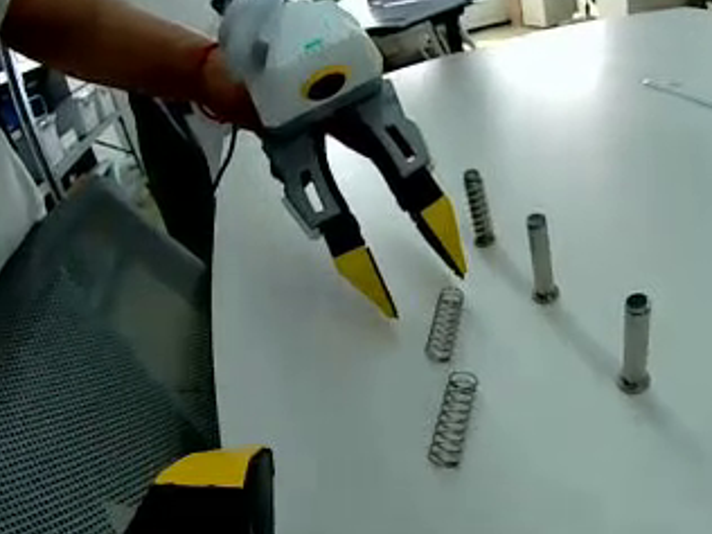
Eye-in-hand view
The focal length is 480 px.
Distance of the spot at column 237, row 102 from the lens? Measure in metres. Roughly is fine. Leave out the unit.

0.31

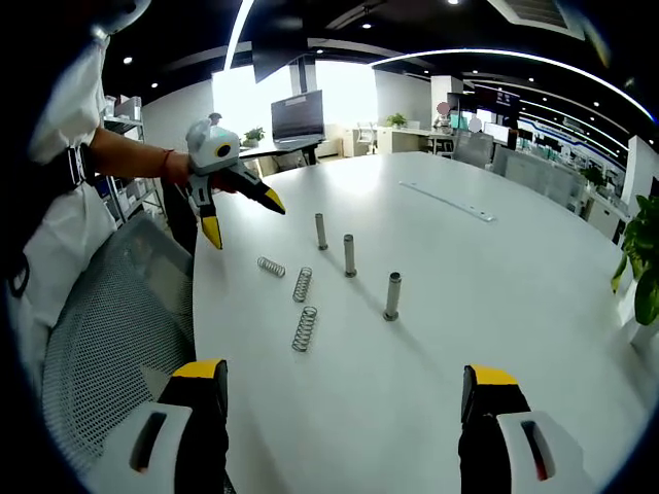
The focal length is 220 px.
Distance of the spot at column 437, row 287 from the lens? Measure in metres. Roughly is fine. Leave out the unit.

0.26

